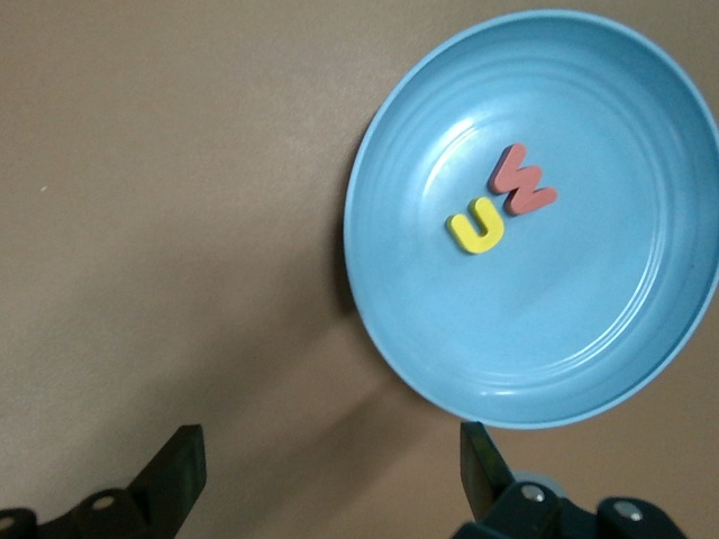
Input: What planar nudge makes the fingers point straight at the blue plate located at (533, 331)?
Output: Translate 103 millimeters right and 20 millimeters up.
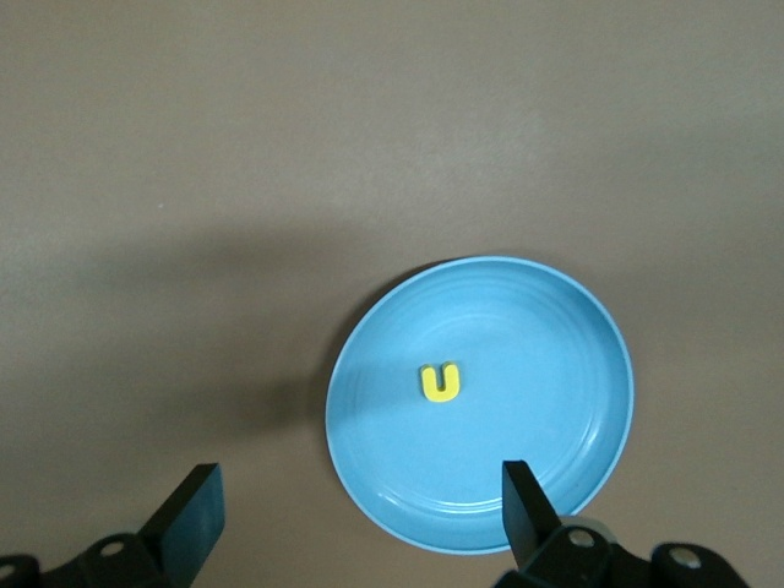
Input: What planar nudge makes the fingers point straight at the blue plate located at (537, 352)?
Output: Translate 106 millimeters right and 5 millimeters up.
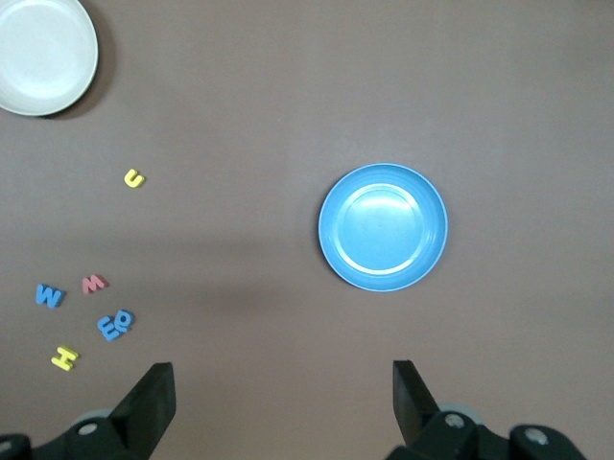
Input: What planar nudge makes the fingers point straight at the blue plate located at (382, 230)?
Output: Translate 130 millimeters right and 12 millimeters up.
